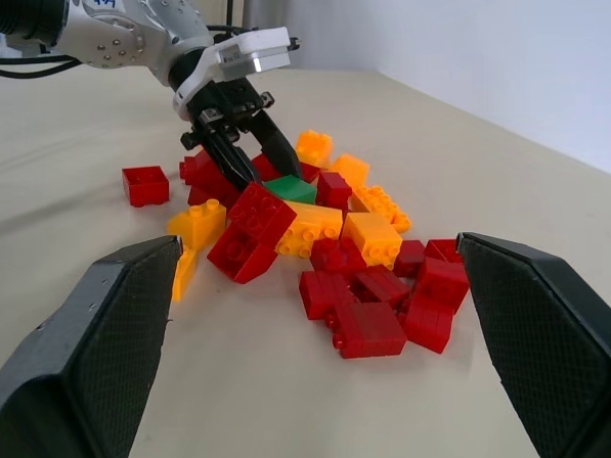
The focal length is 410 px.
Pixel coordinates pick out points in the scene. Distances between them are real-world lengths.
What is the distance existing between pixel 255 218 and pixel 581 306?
0.21m

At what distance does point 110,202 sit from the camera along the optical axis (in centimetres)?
32.5

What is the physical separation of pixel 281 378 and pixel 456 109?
70.6 centimetres

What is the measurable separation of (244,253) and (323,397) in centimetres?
10.5

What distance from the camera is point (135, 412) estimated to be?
0.07 meters

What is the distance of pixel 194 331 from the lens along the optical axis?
23.4cm

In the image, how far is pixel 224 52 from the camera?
0.28m

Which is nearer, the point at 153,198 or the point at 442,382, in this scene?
the point at 442,382

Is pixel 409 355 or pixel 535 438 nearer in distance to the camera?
pixel 535 438

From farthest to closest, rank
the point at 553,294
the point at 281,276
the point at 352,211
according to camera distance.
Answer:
the point at 352,211 > the point at 281,276 > the point at 553,294

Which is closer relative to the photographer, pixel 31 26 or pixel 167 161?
pixel 31 26

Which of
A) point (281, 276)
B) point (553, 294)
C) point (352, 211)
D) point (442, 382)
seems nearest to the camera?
point (553, 294)

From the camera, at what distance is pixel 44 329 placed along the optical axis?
61mm

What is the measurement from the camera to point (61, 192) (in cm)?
32.7

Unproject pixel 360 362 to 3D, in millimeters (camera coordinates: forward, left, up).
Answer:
(234, -32, -77)

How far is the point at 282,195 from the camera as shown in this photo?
32.3cm

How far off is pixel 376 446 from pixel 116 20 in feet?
1.05

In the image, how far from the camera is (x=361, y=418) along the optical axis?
20.5cm

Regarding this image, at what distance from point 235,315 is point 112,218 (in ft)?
0.45

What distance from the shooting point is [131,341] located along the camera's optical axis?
0.07m

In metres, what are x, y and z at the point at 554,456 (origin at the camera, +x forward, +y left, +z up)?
(0.068, -0.042, -0.039)

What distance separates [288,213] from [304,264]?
48mm

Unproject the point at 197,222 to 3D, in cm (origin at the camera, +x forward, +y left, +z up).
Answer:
(27.7, 7.4, 0.5)
